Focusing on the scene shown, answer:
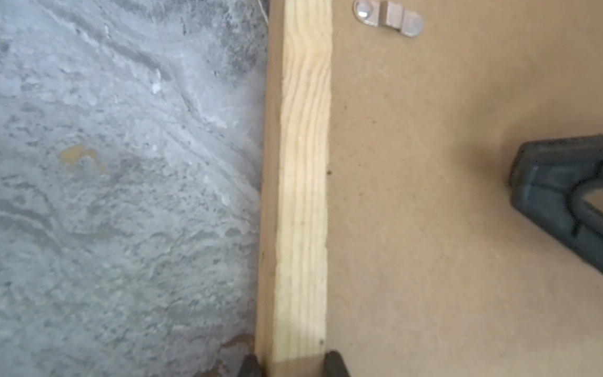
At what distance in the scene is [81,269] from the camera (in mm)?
94

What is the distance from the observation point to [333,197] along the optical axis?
0.108 m

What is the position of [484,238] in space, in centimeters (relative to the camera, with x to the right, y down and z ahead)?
(6.1, 1.5, 12.1)

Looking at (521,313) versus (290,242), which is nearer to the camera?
(290,242)

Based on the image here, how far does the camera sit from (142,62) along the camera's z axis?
3.95 inches

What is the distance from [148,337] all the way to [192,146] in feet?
0.167

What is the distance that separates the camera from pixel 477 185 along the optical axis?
0.397ft

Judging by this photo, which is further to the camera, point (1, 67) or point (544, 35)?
point (544, 35)

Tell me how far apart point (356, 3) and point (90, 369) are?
0.125 m

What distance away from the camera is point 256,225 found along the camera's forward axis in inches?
4.27

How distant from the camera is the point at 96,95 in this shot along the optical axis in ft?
0.316

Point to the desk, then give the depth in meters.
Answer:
(14, 121), 0.090 meters

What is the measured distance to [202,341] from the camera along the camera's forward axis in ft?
0.336

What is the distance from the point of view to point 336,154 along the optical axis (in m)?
0.109

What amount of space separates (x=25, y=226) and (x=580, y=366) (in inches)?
7.10

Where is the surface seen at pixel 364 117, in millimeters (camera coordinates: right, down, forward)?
(20, -21, 112)

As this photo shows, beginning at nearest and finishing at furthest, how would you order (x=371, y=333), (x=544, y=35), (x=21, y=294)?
(x=21, y=294), (x=371, y=333), (x=544, y=35)
